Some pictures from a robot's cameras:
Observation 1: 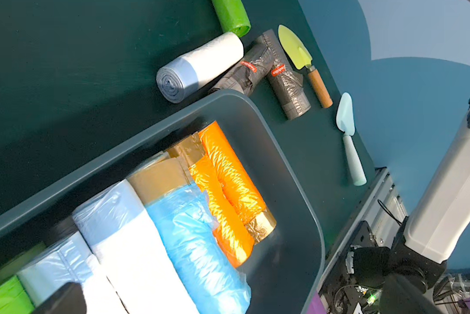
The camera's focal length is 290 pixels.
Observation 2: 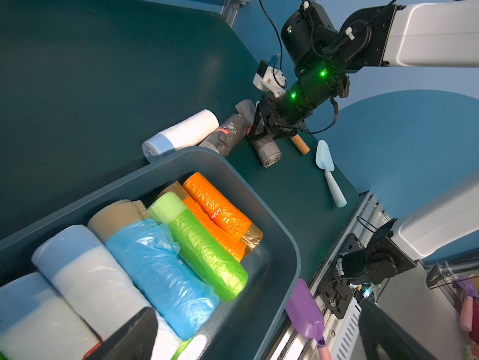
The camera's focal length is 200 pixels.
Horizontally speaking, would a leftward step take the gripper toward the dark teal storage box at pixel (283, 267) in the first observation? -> no
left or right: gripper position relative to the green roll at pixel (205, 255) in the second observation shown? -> right
